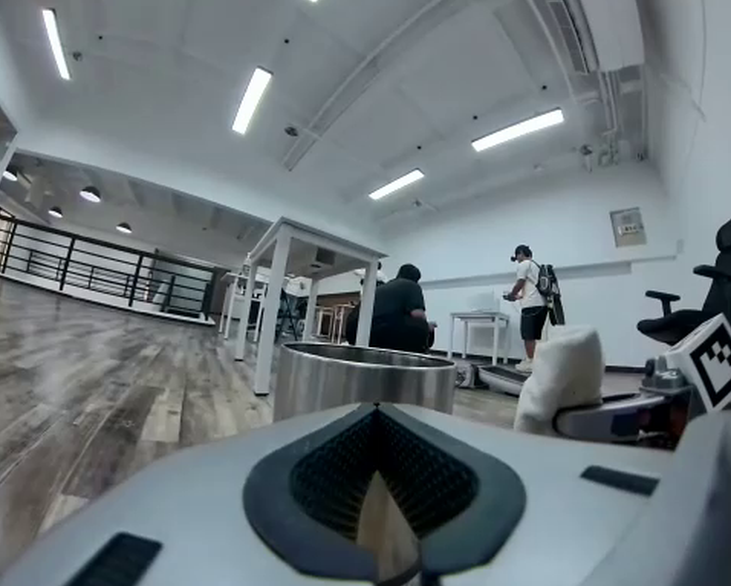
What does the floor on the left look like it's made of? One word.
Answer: Wood
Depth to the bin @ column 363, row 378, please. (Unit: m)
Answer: 0.20 metres
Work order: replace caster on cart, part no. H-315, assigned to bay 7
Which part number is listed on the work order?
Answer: H-315
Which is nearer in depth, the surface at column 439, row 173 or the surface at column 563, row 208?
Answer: The surface at column 563, row 208
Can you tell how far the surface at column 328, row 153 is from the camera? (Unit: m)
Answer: 3.96 metres
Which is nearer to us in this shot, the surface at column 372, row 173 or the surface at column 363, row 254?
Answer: The surface at column 363, row 254
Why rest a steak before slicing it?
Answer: So it keeps more of its juices
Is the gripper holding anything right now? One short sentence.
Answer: No object is clearly visible in the gripper.
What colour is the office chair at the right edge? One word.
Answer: Black
